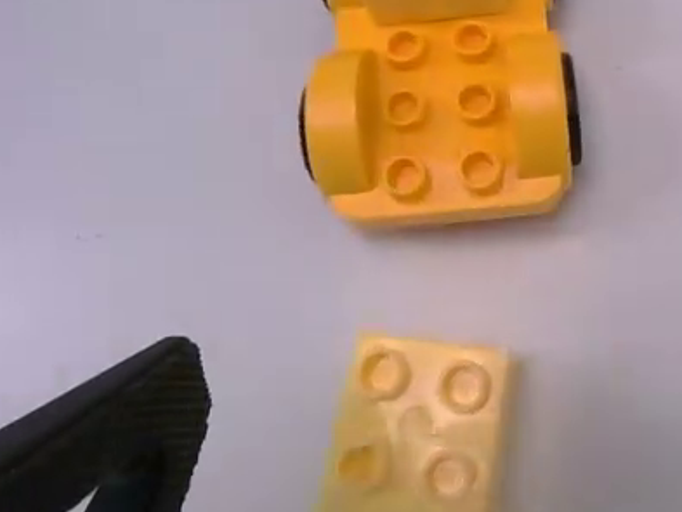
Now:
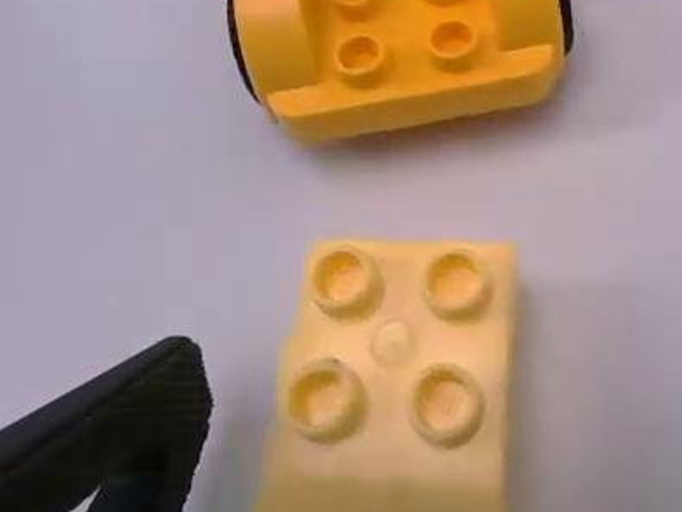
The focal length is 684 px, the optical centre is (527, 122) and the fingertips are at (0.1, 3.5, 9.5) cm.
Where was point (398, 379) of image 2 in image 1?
[417, 453]
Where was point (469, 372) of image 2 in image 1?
[468, 456]
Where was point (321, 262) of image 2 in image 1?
[366, 360]
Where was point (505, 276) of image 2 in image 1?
[501, 384]
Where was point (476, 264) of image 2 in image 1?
[480, 373]
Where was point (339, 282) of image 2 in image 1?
[378, 373]
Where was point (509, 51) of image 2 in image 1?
[525, 179]
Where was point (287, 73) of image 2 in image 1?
[344, 182]
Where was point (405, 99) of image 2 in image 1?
[439, 213]
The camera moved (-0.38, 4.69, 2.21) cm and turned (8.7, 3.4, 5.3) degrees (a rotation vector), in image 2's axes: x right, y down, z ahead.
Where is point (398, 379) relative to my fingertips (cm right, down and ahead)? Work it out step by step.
Match in image 1: (417, 453)
Lens distortion: small
With the camera's turn undone = (417, 453) rotated by (-8.7, -3.4, -5.3) degrees = (402, 609)
Parallax in y = 609 − 379 = 230 px
Pixels from centre = 609 − 122 = 487 px
Depth = (focal length × move down − pixels from centre × move ahead) / parallax = (684 × 4.69 − 487 × 2.21) / 230 = (3207.96 − 1076.27) / 230 = 2131.69 / 230 = 9.3 cm
Right of the camera = (x − centre x) × depth / focal length = (398 − 527) × 9.3 / 684 = -1.8 cm
Down from the camera = (y − centre y) × depth / focal length = (379 − 122) × 9.3 / 684 = 3.5 cm
From the fingertips = (right, down, depth) − fingertips = (-1.8, 3.5, 9.3) − (0.1, 3.5, 9.5) = (-1.9, 0.0, -0.2) cm
Between the fingers? yes
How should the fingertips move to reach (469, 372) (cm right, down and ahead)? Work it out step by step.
Match in image 1: (468, 456)
Lens distortion: small
With the camera's turn undone = (468, 456) rotated by (-8.7, -3.4, -5.3) degrees = (459, 605)
Parallax in y = 605 − 372 = 233 px
Pixels from centre = 605 − 122 = 483 px
Depth = (focal length × move down − pixels from centre × move ahead) / parallax = (684 × 4.69 − 483 × 2.21) / 233 = (3207.96 − 1067.43) / 233 = 2140.53 / 233 = 9.2 cm
Right of the camera = (x − centre x) × depth / focal length = (469 − 527) × 9.2 / 684 = -0.8 cm
Down from the camera = (y − centre y) × depth / focal length = (372 − 122) × 9.2 / 684 = 3.4 cm
From the fingertips = (right, down, depth) − fingertips = (-0.8, 3.4, 9.2) − (0.1, 3.5, 9.5) = (-0.9, -0.1, -0.3) cm
Between the fingers? yes
